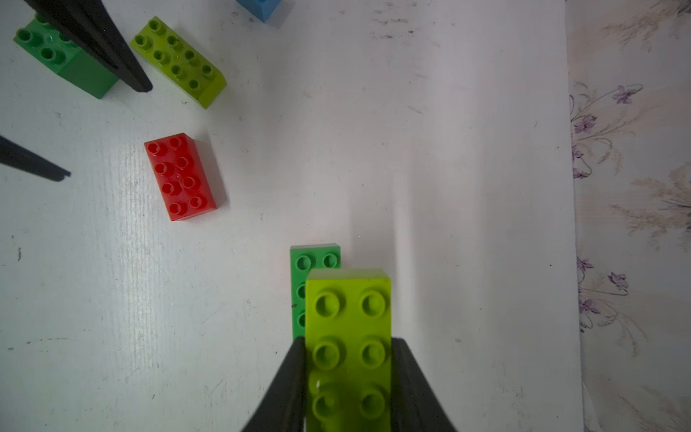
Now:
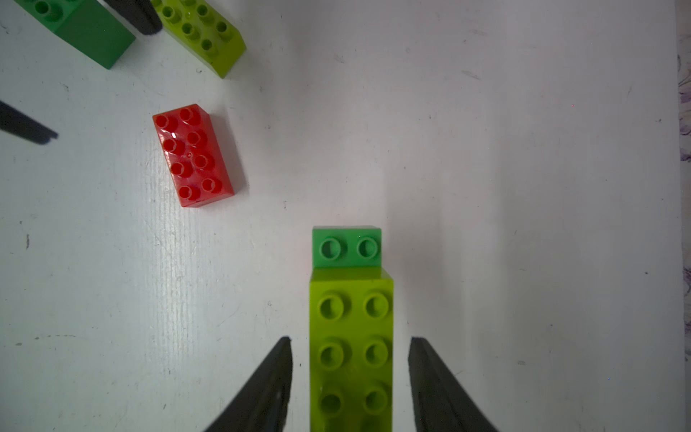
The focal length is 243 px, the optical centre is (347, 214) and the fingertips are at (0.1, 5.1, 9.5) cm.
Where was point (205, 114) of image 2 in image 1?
[191, 141]
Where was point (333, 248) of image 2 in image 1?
[305, 263]
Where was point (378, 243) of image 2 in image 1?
[337, 257]
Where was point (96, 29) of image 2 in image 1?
[92, 68]
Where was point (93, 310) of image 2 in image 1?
[85, 314]
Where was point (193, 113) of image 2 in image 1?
[181, 141]
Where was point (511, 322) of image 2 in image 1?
[450, 308]
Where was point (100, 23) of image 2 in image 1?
[96, 64]
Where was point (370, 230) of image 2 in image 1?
[331, 247]
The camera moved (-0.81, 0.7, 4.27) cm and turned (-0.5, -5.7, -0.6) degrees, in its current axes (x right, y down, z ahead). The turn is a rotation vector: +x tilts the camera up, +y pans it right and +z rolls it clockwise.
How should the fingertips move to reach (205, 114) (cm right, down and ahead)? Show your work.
Same point in image 1: (191, 141)
Lens distortion: small
With the camera's turn undone = (191, 141) rotated by (0.5, 5.7, 0.6) degrees = (224, 141)
Parallax in y = 141 - 114 = 27 px
Pixels from centre = 141 - 214 = -73 px
Depth = (focal length × move down - pixels from centre × move ahead) / parallax = (243 × 0.7 - (-73) × 4.27) / 27 = (170.1 - (-311.71)) / 27 = 481.81 / 27 = 17.8 cm
Right of the camera ≈ -10.5 cm
Down from the camera ≈ -6.9 cm
From the fingertips = (right, down, depth) - fingertips = (-10.5, -6.9, 17.8) - (0.1, 5.1, 9.5) = (-10.6, -12.0, 8.3) cm
Is that point where the fingertips would close? no
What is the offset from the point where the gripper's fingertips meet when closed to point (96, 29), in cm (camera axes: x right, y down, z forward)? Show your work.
Same point in image 1: (92, 68)
Lens distortion: small
With the camera's turn undone = (92, 68) rotated by (0.5, 5.7, 0.6) degrees = (138, 76)
Parallax in y = 76 - 29 = 47 px
Pixels from centre = 76 - 214 = -138 px
Depth = (focal length × move down - pixels from centre × move ahead) / parallax = (243 × 0.7 - (-138) × 4.27) / 47 = (170.1 - (-589.26)) / 47 = 759.36 / 47 = 16.2 cm
Right of the camera ≈ -16.8 cm
Down from the camera ≈ -11.6 cm
From the fingertips = (right, down, depth) - fingertips = (-16.8, -11.6, 16.2) - (0.1, 5.1, 9.5) = (-16.9, -16.7, 6.7) cm
Is that point where the fingertips would close? no
